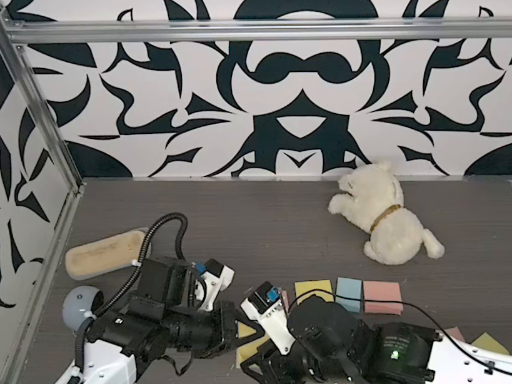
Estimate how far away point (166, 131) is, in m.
1.140
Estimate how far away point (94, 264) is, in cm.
101.2
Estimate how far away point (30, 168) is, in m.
1.069
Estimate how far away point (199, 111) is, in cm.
109.3
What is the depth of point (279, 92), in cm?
107.0
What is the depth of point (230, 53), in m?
0.998
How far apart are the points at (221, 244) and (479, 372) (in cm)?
70.4
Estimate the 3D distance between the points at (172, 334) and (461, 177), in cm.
91.9
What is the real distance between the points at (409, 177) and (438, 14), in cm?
43.9
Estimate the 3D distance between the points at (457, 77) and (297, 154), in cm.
41.2
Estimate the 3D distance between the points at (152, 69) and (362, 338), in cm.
75.8
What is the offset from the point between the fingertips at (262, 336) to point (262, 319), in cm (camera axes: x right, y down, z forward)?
0.6, -5.4, -13.3
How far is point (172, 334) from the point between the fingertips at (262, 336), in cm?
16.3
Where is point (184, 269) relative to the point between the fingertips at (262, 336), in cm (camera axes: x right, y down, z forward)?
-10.4, -11.9, -11.2
